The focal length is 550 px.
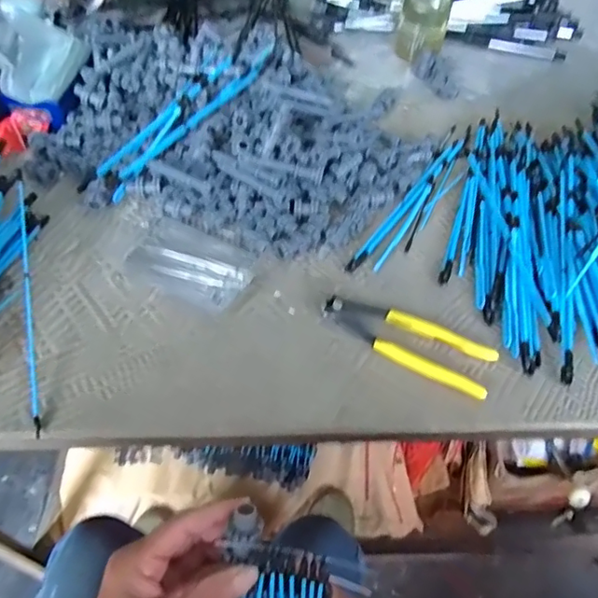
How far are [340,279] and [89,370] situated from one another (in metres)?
0.25

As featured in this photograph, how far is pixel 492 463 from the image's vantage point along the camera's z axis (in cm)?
99.8

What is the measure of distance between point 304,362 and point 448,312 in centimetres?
15.6

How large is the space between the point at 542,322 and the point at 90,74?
1.933ft

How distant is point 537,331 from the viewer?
50.8 cm

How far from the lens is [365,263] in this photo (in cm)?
57.0

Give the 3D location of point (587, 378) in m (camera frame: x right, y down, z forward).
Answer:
(0.266, 0.072, 0.500)

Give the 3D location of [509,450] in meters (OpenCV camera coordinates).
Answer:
(0.397, 0.282, 1.027)

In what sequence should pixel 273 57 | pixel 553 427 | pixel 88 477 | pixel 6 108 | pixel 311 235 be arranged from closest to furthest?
pixel 553 427, pixel 311 235, pixel 6 108, pixel 273 57, pixel 88 477

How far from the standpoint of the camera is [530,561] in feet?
3.40

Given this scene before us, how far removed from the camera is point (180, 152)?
633 mm

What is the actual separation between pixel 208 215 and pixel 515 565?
90.8cm

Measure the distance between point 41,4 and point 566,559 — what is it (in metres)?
1.28

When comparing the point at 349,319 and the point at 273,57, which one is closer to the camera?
the point at 349,319

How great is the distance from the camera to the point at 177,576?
1.161ft

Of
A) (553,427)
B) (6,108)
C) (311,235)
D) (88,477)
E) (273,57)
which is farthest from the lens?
(88,477)

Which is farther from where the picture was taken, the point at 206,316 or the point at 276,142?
the point at 276,142

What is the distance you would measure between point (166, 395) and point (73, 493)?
63.3cm

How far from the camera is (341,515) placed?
0.98 metres

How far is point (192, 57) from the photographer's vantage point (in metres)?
0.71

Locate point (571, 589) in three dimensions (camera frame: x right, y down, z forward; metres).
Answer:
(0.517, 0.548, 1.041)

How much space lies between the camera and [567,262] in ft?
1.76
